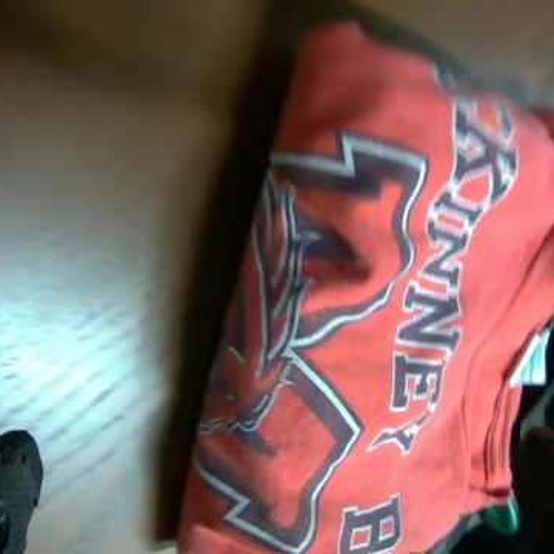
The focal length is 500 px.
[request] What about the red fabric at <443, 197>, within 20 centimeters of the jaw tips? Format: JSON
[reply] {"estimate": true}
